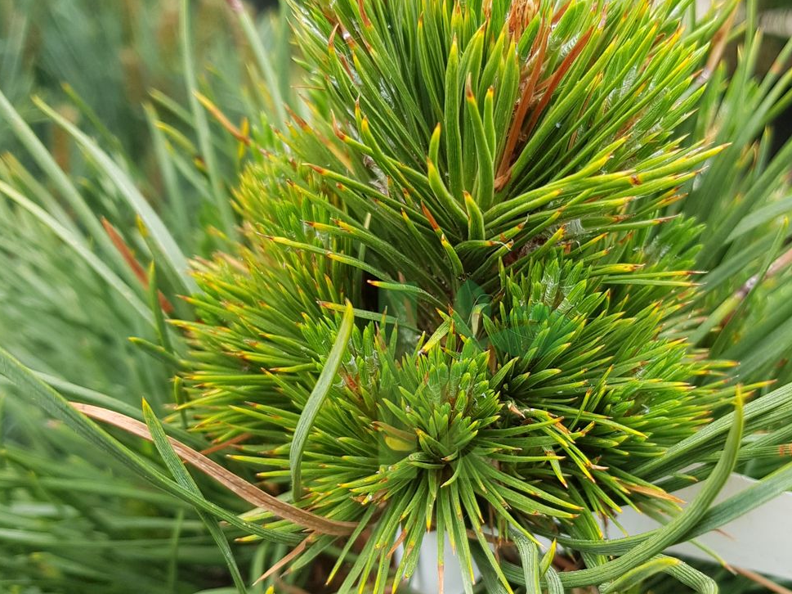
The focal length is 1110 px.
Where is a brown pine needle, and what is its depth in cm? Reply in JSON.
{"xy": [222, 474], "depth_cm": 18.9}
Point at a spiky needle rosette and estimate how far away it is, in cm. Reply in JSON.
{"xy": [464, 235], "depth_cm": 19.3}
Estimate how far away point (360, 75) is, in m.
0.186
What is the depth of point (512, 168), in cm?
18.9
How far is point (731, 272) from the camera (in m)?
0.231
